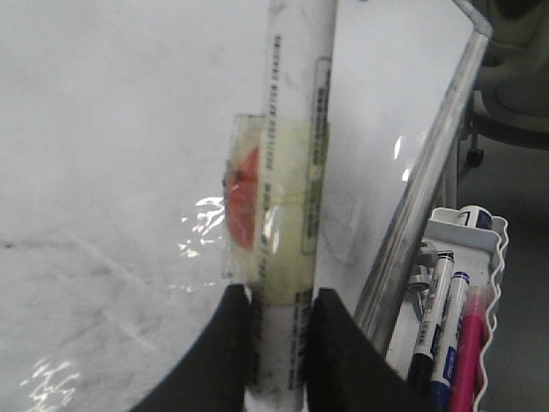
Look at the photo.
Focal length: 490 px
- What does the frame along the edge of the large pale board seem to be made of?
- Metal, probably aluminum
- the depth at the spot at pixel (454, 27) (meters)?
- 0.462 m
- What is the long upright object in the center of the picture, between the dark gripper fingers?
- It looks like a white marker with small black printing on its side.
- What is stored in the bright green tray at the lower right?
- The tray is white, not green; it holds markers.
